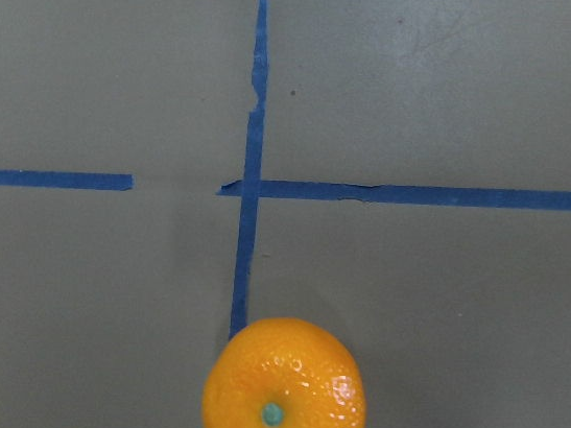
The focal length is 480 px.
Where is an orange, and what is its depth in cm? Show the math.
Position in the image: (285, 384)
Edge pixels: (207, 379), (360, 379)
Apparent size = 360 - 207 = 153 px
Real size ≈ 7.1 cm
Depth = focal length × real size / apparent size = 480 × 7.1 / 153 = 22.3 cm
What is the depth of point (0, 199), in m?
0.301
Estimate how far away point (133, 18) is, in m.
0.307
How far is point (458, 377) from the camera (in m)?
0.246
